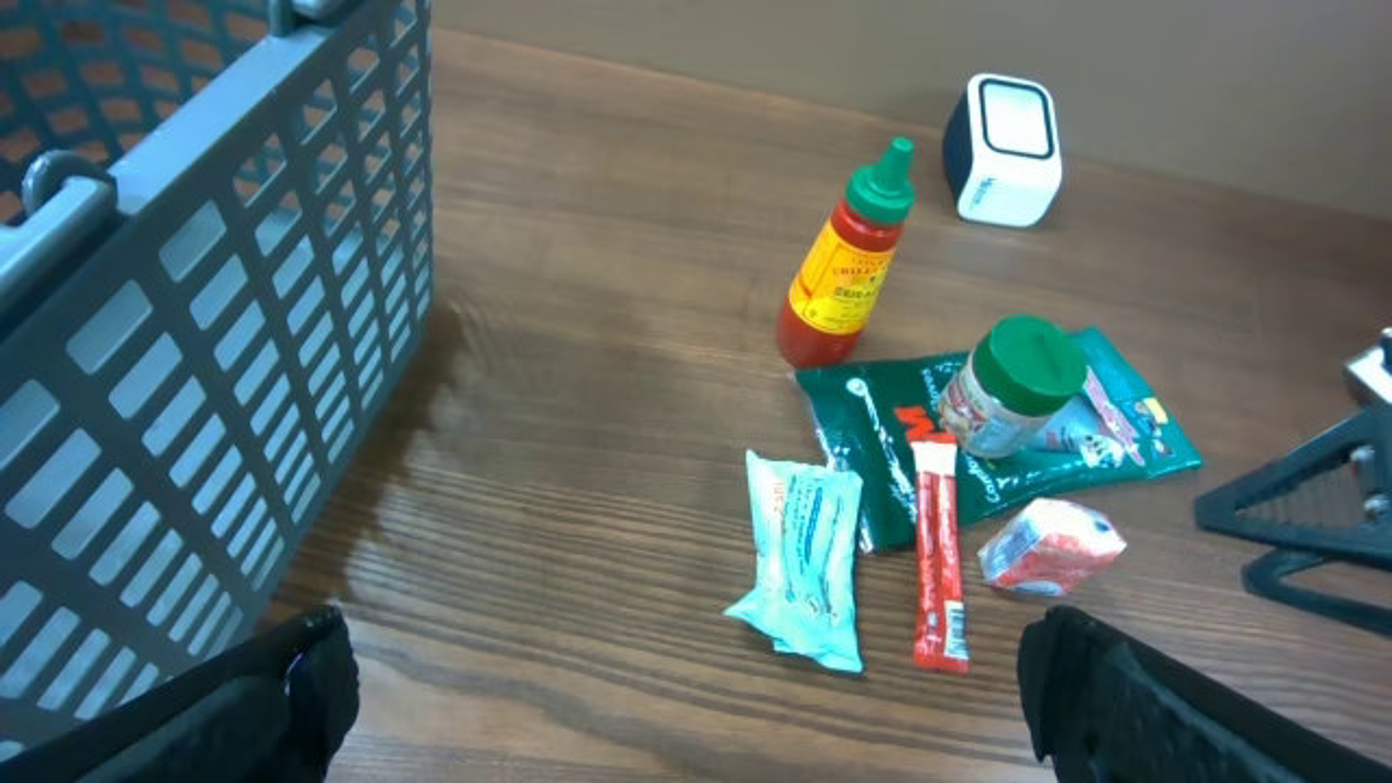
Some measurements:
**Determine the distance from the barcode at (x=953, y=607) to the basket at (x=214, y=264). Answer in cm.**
About 40.4 centimeters.

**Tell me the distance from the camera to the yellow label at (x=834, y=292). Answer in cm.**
About 46.8 centimeters.

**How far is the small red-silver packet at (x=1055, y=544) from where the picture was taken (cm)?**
About 39.8 centimeters.

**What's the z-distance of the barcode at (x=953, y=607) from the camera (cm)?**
About 42.4 centimeters.

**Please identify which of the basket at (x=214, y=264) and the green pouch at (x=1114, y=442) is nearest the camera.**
The basket.

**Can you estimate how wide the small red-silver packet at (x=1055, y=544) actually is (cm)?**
About 7.6 centimeters.

